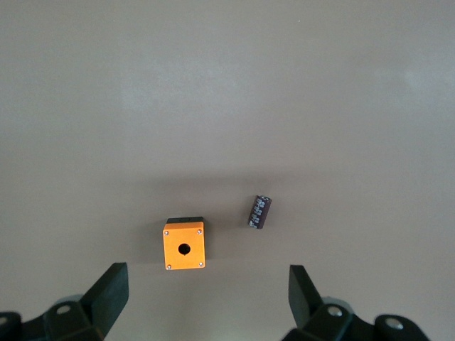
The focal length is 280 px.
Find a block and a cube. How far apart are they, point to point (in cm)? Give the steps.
Block: at (259, 213), depth ~ 53.5 cm
Cube: at (184, 247), depth ~ 51.1 cm
Difference in the image plane ~ 15.3 cm
Depth difference = 53.5 - 51.1 = 2.4 cm
Distance = sqrt(difference in the image plane**2 + depth difference**2) = sqrt(15.3**2 + 2.4**2) = 15.5 cm
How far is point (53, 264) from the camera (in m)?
0.54
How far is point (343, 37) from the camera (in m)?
0.52
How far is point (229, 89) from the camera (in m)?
0.51
